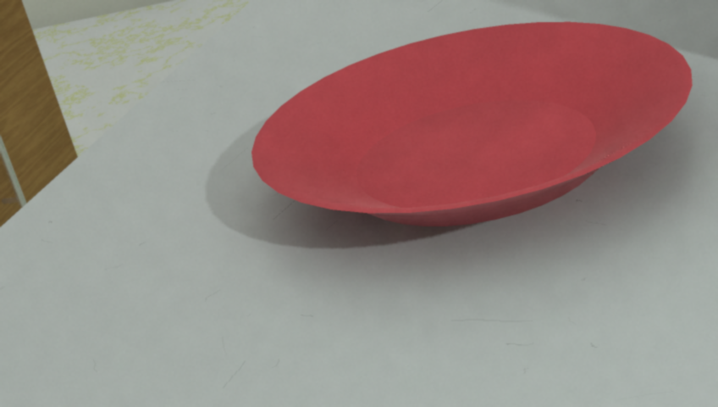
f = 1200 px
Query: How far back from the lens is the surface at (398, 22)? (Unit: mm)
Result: 553 mm.
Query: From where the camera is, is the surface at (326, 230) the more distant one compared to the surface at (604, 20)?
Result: No.
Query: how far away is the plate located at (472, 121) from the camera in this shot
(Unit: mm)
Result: 424 mm.
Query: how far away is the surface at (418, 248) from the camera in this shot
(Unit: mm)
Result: 360 mm.
